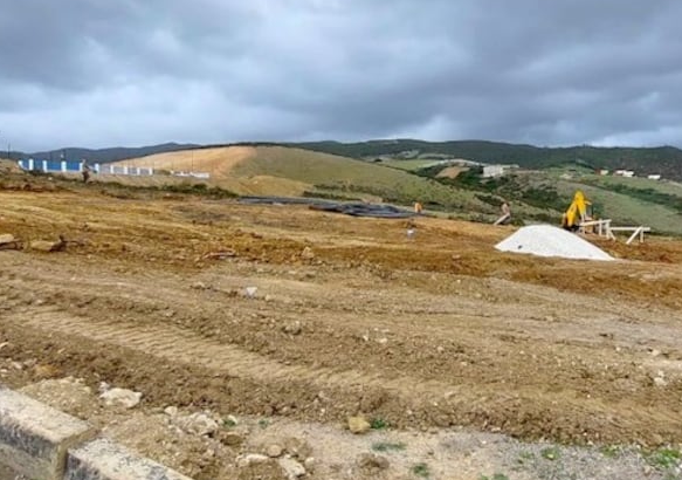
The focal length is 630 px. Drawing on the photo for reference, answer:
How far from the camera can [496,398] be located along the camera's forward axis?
4595 millimetres

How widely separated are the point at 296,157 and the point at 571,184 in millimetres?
31006

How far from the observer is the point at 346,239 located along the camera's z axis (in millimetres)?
16863

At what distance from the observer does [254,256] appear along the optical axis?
12.2m

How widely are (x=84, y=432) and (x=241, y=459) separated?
2.77ft

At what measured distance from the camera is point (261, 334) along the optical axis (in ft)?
20.7

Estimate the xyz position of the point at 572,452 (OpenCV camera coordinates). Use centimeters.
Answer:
(146, 134, 371)

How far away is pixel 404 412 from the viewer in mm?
4383

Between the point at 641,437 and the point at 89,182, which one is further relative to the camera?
the point at 89,182

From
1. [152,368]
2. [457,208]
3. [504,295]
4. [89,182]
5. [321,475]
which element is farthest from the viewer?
[457,208]

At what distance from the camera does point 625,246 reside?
61.0 ft

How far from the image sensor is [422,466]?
359cm

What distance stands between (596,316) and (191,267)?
640 cm

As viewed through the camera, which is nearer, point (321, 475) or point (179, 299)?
point (321, 475)

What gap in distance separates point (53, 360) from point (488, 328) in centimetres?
417

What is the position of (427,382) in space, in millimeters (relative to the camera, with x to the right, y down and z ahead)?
(720, 1150, 5002)

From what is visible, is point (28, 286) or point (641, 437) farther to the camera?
point (28, 286)

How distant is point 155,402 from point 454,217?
30.7 meters

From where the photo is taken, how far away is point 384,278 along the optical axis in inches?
409

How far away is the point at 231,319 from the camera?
269 inches

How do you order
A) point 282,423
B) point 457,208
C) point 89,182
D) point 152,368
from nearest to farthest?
point 282,423 < point 152,368 < point 89,182 < point 457,208

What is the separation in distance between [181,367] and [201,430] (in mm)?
1263

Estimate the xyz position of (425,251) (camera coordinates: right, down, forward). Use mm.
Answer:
(1962, 261, 14013)
